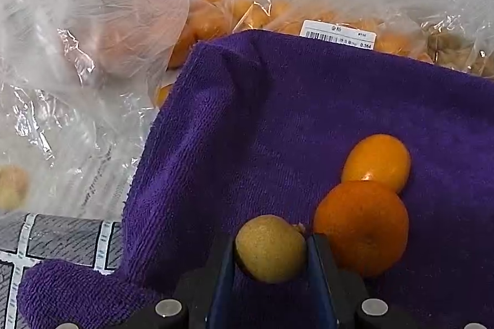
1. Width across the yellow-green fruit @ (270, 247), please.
24 millimeters.
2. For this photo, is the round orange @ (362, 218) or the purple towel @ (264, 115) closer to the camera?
The round orange.
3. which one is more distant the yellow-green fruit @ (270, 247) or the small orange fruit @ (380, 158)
The small orange fruit.
